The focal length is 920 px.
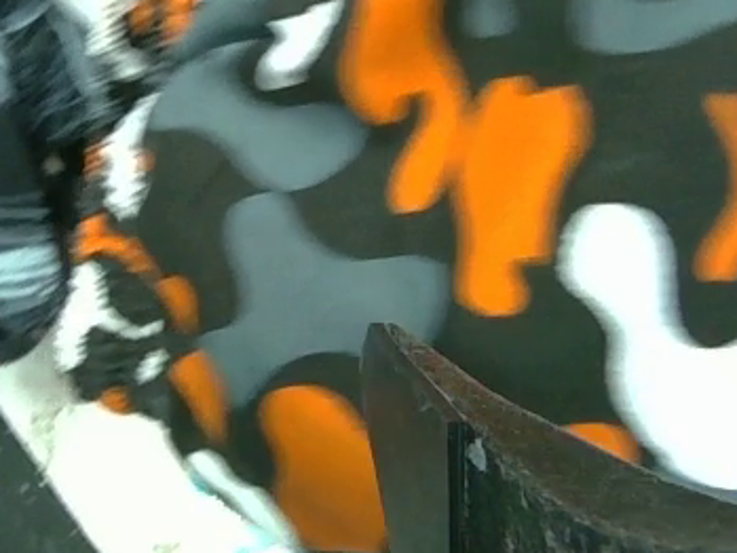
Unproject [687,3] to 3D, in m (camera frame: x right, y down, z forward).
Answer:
(0.049, -0.043, 0.153)

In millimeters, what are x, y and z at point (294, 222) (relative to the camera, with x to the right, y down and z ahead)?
(-15, -10, 175)

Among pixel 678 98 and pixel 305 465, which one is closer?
pixel 678 98

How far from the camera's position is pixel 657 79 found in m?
0.16

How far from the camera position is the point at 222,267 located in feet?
0.59

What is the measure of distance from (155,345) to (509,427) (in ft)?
0.37

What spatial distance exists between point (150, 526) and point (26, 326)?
0.290 feet

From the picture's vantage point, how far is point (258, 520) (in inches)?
7.89

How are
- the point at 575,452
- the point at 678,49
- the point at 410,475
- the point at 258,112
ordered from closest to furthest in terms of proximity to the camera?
the point at 575,452 → the point at 410,475 → the point at 678,49 → the point at 258,112

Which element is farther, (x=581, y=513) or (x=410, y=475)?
(x=410, y=475)

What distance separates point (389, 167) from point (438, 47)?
23 millimetres

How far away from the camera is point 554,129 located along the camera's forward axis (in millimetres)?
162

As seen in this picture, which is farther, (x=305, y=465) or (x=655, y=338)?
(x=305, y=465)

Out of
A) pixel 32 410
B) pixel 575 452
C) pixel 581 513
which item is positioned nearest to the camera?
pixel 581 513

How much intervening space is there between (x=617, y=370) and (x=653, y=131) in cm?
4.0

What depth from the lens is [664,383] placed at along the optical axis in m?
0.16

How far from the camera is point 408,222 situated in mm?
171

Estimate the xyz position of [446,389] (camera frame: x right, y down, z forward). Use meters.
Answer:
(0.009, 0.013, 0.115)

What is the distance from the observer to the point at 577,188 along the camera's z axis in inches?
6.38

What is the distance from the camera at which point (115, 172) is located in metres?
0.19

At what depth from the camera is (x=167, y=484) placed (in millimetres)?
326

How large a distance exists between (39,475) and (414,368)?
25.8 centimetres

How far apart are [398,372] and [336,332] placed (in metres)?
0.05
